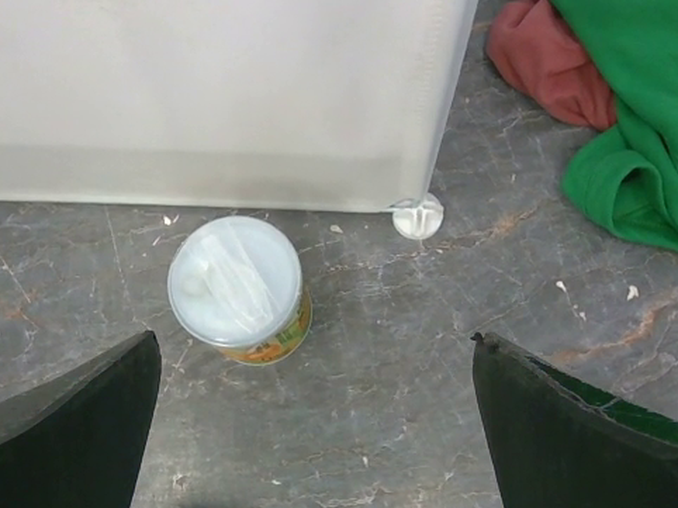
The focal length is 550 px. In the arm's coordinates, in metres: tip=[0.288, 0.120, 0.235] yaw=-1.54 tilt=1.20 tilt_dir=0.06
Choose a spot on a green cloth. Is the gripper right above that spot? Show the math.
Green cloth: pixel (673, 23)
Spot straight below the gripper: (345, 417)
Error right in the image ~ 0.214 m
Error up in the image ~ 0.234 m
Image right, in the arm's axes = (cos(yaw), sin(yaw)) = (cos(-1.54), sin(-1.54)) = (0.031, -1.000)
Image up, in the arm's axes = (-sin(yaw), cos(yaw)) = (1.000, 0.031)
Move = error right * image right + error up * image up = 0.214 * (0.031, -1.000) + 0.234 * (1.000, 0.031) = (0.241, -0.207) m
Goal = tip + move = (0.288, 0.120) + (0.241, -0.207) = (0.529, -0.087) m
Distance to move = sqrt(0.241**2 + (-0.207)**2) = 0.318 m
Lined up (within 0.02 m)? 0.318 >= 0.02, so no
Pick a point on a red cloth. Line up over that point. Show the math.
Red cloth: pixel (535, 48)
Spot straight below the gripper: (345, 417)
Error right in the image ~ 0.139 m
Error up in the image ~ 0.245 m
Image right, in the arm's axes = (cos(yaw), sin(yaw)) = (cos(-1.54), sin(-1.54)) = (0.031, -1.000)
Image up, in the arm's axes = (-sin(yaw), cos(yaw)) = (1.000, 0.031)
Move = error right * image right + error up * image up = 0.139 * (0.031, -1.000) + 0.245 * (1.000, 0.031) = (0.249, -0.131) m
Goal = tip + move = (0.288, 0.120) + (0.249, -0.131) = (0.537, -0.011) m
Distance to move = sqrt(0.249**2 + (-0.131)**2) = 0.281 m
Lined up to begin with (within 0.02 m)? 0.281 >= 0.02, so no
